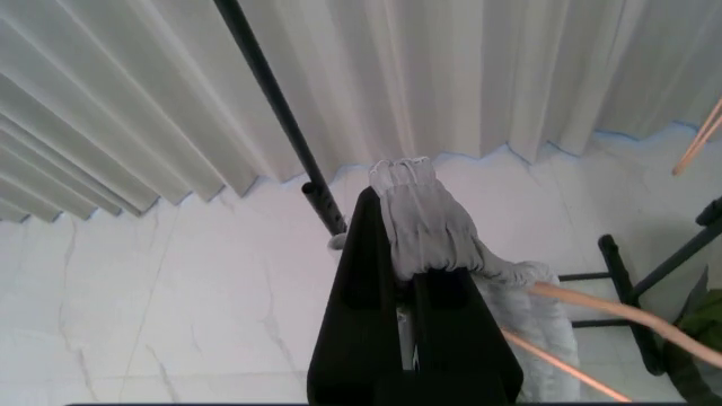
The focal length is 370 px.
1. i need the depth for the surface at x=456, y=144
(Unit: meters)
about 1.42 meters
2. What's the spatial distance between the surface at x=494, y=144 and the surface at x=596, y=130? (Unit: meters)
about 0.37 meters
3. Does the surface at x=45, y=196 or the surface at x=148, y=37 sit farther from the camera?
the surface at x=45, y=196
4. The surface at x=31, y=98 — depth? (Unit: meters)
about 1.19 meters
5. The surface at x=596, y=130 vs the surface at x=551, y=45: is the first one farther from the camera?
yes
6. For the log: distance between the surface at x=551, y=45 and the surface at x=148, y=37? (Unit: meters)
about 1.14 meters
